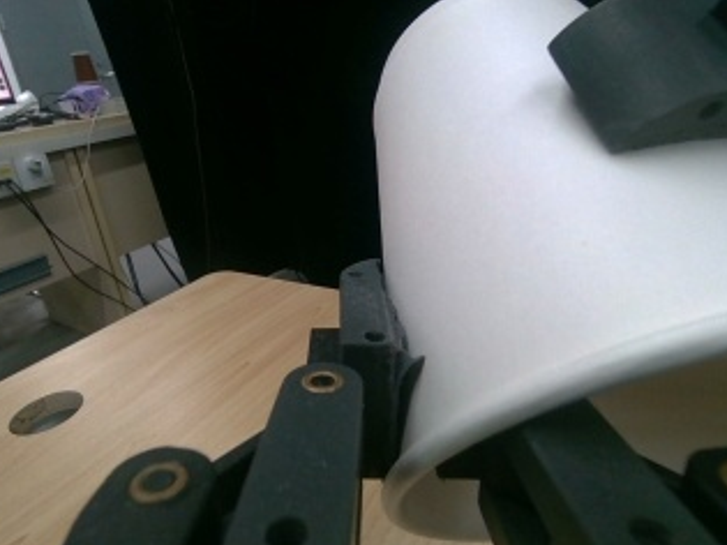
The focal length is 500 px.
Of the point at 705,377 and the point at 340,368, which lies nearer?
the point at 340,368

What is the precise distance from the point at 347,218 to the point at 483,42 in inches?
51.81

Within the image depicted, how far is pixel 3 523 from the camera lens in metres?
0.27

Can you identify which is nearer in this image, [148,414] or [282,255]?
[148,414]

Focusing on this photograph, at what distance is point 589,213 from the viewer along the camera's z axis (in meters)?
0.07

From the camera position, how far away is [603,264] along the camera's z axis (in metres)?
0.06

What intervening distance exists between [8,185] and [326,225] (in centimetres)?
83.4

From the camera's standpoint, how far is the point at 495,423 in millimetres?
64

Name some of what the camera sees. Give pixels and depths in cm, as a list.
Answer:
- cup (568, 229): 6.8 cm

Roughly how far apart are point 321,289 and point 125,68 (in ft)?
3.68

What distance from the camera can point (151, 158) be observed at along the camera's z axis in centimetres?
140.2

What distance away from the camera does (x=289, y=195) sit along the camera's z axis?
4.909 ft

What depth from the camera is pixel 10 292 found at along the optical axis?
1.31 meters

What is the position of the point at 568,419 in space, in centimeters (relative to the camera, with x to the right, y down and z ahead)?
(2.6, 1.9, 6.5)

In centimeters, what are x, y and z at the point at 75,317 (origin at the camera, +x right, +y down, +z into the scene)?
(-105.0, 16.4, 177.3)

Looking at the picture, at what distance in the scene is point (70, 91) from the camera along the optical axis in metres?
1.66

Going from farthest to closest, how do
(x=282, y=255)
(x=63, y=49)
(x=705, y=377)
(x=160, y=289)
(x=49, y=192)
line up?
1. (x=63, y=49)
2. (x=160, y=289)
3. (x=282, y=255)
4. (x=49, y=192)
5. (x=705, y=377)

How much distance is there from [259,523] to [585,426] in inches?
1.62
